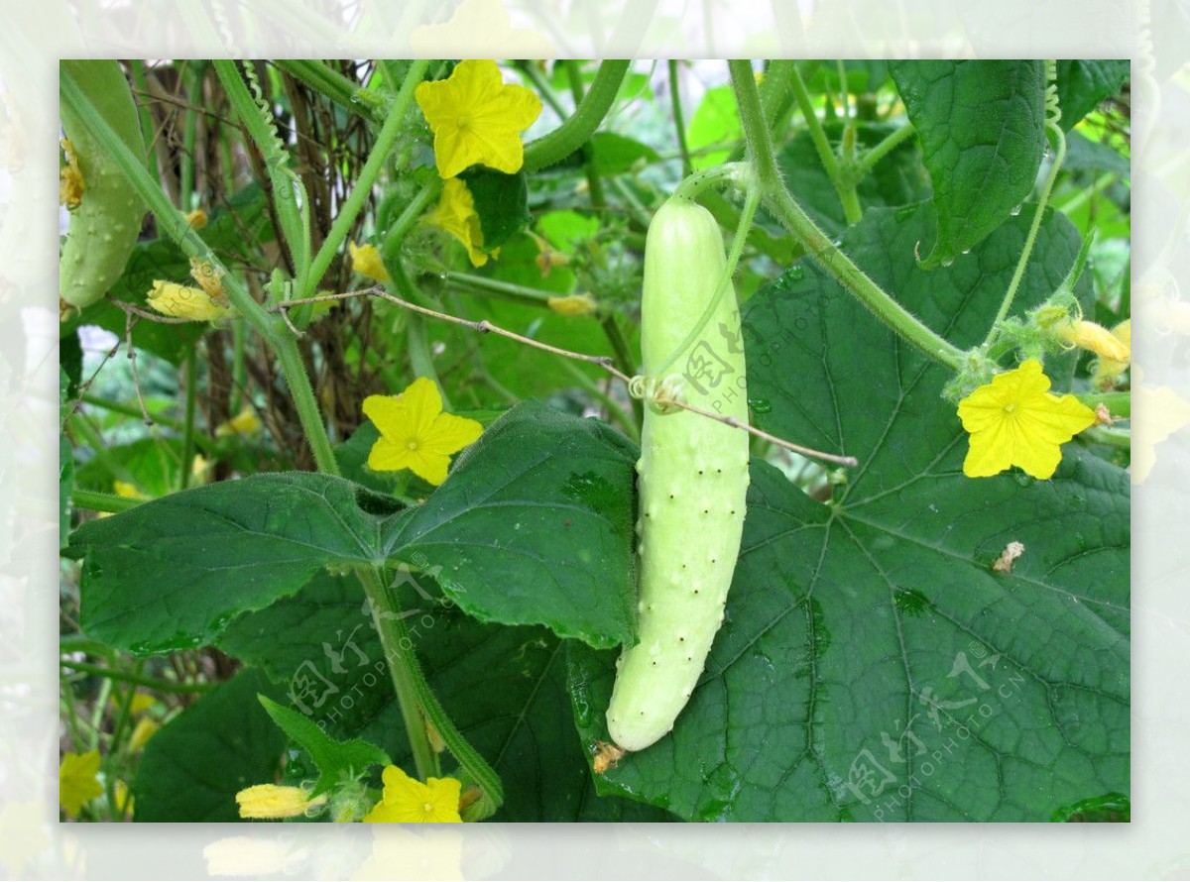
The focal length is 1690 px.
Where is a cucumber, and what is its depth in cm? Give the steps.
Pixel: (683, 477)
Opposite edges: (664, 733), (697, 206)
Apparent size = sqrt((697 - 664)**2 + (733 - 206)**2) = 528 px
Actual size ~ 16.5 cm
Distance from the camera = focal length * actual size / apparent size = 1690 * 16.5 / 528 = 52.8 cm
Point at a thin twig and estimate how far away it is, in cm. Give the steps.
Pixel: (564, 353)
Opposite edges: (274, 305), (855, 458)
Apparent size = sqrt((855 - 274)**2 + (458 - 305)**2) = 601 px
Actual size ~ 18.5 cm
Distance from the camera = focal length * actual size / apparent size = 1690 * 18.5 / 601 = 52.0 cm
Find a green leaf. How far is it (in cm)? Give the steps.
Pixel: (899, 585)
Opposite edges: (867, 818), (923, 214)
Apparent size = sqrt((923 - 867)**2 + (818 - 214)**2) = 607 px
Actual size ~ 20.6 cm
Distance from the camera = focal length * actual size / apparent size = 1690 * 20.6 / 607 = 57.4 cm
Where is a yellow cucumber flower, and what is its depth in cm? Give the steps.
Pixel: (1019, 423)
Opposite edges: (970, 441), (1079, 402)
Apparent size = sqrt((1079 - 970)**2 + (441 - 402)**2) = 116 px
Actual size ~ 3.6 cm
Distance from the camera = focal length * actual size / apparent size = 1690 * 3.6 / 116 = 52.4 cm
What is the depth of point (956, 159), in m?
0.53
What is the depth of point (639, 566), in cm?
53.6
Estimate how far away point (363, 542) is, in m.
0.52
